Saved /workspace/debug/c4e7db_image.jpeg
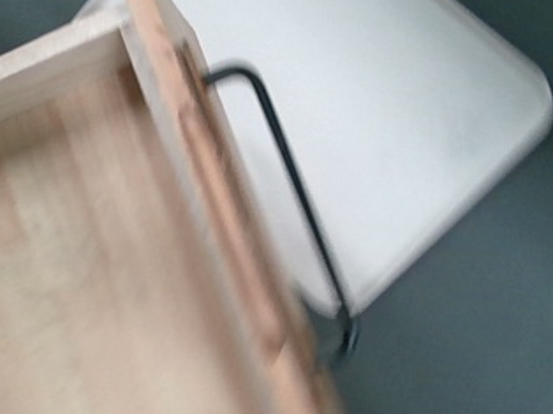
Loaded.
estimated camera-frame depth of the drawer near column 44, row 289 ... 37.8 cm.
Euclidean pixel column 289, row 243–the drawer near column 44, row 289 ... 28.3 cm.
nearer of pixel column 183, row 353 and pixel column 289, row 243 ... Pixel column 183, row 353.
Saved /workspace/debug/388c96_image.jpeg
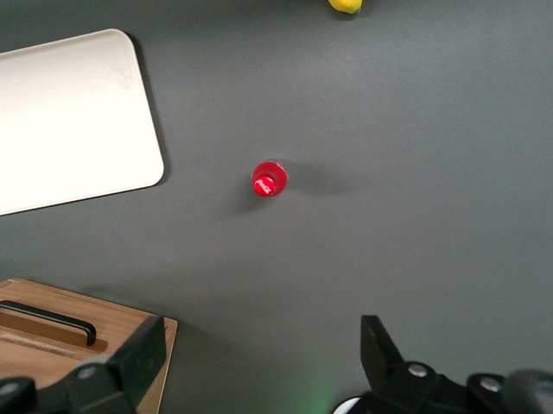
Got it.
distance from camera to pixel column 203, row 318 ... 65.2 cm.
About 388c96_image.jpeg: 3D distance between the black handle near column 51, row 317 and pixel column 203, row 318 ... 25.4 cm.
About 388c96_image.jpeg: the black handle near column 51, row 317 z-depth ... 54.5 cm.
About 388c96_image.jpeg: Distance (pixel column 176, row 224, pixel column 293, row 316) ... 28.5 cm.
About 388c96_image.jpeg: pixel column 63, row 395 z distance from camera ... 9.0 cm.
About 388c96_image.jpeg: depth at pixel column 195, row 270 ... 63.4 cm.
